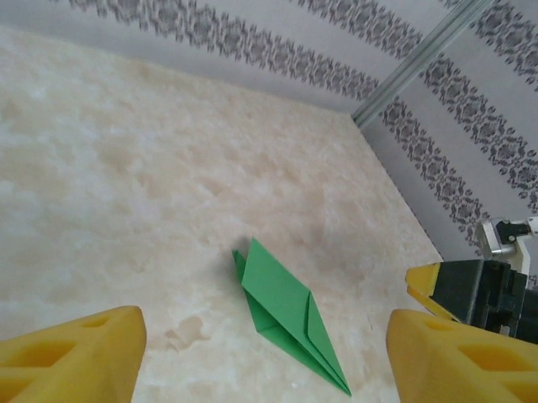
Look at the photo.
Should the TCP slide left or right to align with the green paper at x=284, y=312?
Pretty sure it's right.
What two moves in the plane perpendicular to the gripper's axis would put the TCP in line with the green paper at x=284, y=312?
Move the gripper 2.1 centimetres to the right and 19.3 centimetres down.
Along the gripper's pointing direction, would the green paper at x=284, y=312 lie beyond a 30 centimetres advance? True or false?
false
